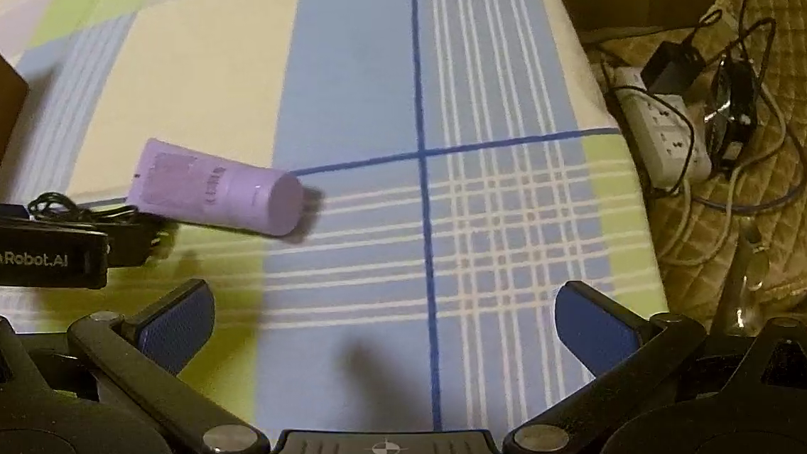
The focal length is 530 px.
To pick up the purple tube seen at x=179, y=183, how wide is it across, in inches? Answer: 1.2
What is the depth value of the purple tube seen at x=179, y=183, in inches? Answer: 9.7
